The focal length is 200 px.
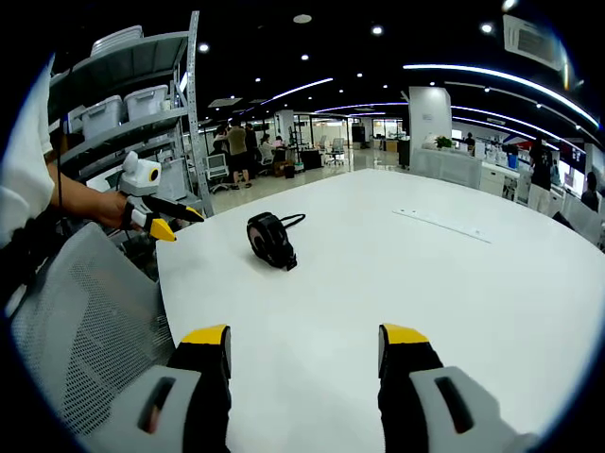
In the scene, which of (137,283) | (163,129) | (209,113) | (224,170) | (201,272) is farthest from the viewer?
(209,113)

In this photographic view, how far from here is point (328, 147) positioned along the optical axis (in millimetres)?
5446

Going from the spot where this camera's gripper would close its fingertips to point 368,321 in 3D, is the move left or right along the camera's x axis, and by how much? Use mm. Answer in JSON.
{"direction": "right", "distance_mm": 74}

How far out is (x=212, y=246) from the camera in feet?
1.44

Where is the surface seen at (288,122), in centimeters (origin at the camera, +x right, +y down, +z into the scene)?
(-50.6, -332.0, 528.9)

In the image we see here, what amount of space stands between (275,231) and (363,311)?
0.18m

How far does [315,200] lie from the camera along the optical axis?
2.170 feet

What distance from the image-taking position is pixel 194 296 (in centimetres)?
28.4

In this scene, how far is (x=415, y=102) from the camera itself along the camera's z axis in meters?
3.88

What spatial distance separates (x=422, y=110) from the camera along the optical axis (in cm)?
386.9

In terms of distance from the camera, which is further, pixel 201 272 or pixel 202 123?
pixel 202 123

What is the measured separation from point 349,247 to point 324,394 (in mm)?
275

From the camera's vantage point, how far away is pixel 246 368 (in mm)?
176

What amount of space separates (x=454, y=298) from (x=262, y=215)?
0.34 m

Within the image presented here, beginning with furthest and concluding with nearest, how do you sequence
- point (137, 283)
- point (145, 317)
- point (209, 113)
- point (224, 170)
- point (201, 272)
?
point (209, 113), point (224, 170), point (201, 272), point (137, 283), point (145, 317)

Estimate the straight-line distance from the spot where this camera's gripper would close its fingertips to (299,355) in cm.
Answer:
9.9

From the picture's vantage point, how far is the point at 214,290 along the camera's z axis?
29.9 centimetres

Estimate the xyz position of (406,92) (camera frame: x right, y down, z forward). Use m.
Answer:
(2.807, -3.946, 4.049)

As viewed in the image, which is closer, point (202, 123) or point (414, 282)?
point (414, 282)

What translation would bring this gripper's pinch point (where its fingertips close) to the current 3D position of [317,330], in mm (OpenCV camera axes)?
(10, 56, 96)

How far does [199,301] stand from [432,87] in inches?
241.48

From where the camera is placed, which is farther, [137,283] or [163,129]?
[163,129]

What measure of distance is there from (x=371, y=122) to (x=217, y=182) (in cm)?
462.5

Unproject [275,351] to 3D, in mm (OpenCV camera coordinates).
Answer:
(-34, 135, 197)

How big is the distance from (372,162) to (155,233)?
5135 mm

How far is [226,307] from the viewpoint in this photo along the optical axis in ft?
0.87

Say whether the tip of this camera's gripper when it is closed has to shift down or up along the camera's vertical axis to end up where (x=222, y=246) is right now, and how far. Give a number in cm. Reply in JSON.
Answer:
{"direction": "up", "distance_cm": 3.1}
